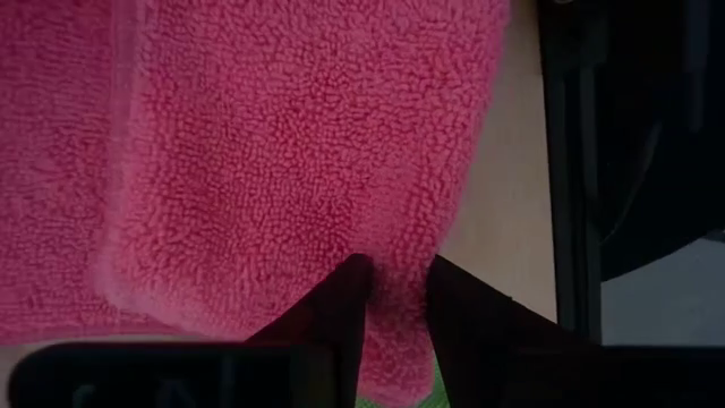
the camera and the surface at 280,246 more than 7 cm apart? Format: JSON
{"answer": true}
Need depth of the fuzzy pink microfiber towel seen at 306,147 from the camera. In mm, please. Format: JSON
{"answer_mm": 109}
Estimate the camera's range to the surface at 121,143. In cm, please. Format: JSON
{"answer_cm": 10.5}
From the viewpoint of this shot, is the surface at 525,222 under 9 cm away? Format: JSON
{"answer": false}
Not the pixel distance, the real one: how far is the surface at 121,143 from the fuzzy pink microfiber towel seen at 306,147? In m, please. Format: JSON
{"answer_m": 0.053}
